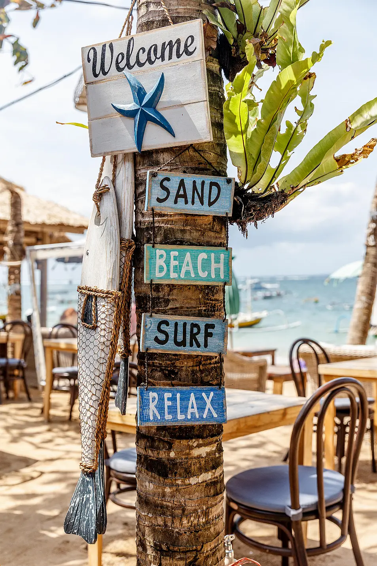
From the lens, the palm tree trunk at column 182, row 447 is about 6.8 feet away.
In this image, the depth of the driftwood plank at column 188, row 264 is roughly 6.7 feet.
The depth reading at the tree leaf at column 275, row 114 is 6.7 feet.
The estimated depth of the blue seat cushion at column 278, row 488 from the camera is 9.7 feet.
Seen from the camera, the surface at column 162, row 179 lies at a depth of 6.7 feet.
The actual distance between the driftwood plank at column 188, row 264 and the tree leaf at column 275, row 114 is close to 1.5 feet.
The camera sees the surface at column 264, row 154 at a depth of 7.0 feet.
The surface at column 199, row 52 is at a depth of 6.6 feet.
